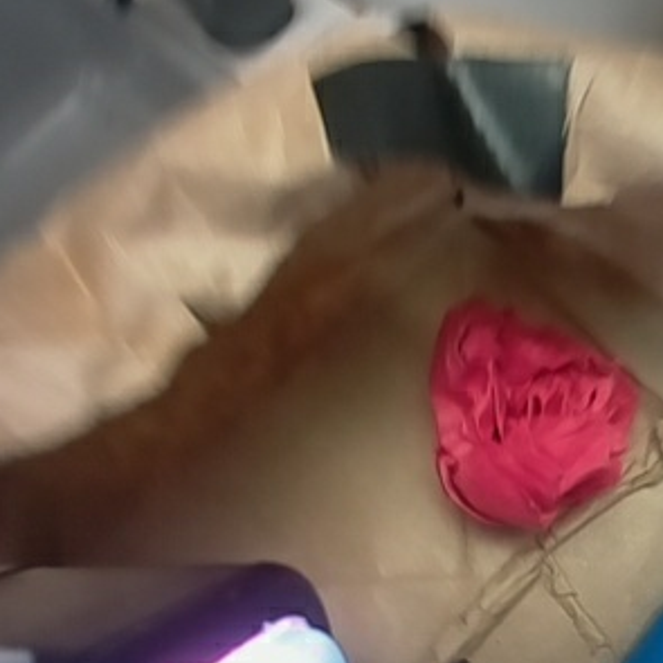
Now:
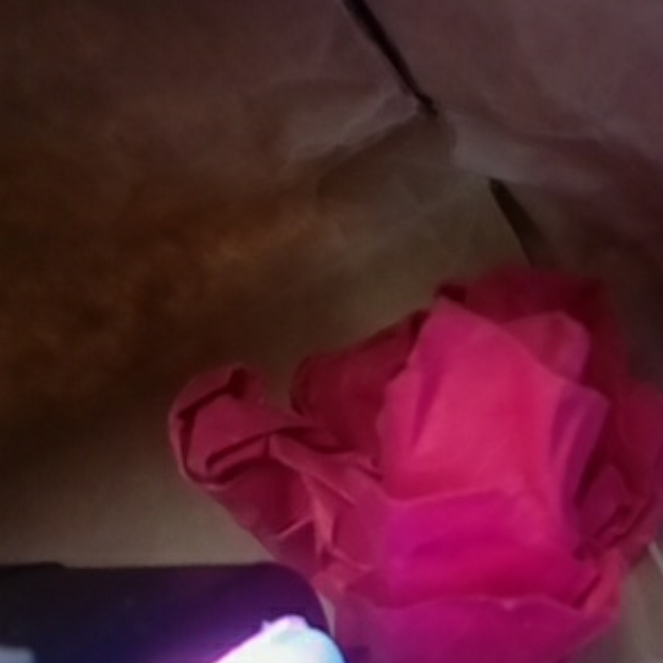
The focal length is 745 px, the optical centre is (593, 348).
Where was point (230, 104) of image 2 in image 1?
[350, 212]
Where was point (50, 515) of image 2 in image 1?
[262, 487]
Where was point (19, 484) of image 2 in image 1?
[226, 478]
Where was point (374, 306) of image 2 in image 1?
[423, 304]
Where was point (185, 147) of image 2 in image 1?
[318, 241]
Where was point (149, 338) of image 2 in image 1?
[281, 362]
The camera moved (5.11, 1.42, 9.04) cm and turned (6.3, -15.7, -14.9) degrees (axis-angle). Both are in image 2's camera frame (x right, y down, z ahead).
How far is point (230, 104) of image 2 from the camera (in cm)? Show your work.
In image 1: (350, 212)
Lens distortion: too large to triangulate
Depth ≈ 10.4 cm
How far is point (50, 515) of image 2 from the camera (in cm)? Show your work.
In image 1: (262, 487)
Lens distortion: too large to triangulate
Depth ≈ 12.4 cm
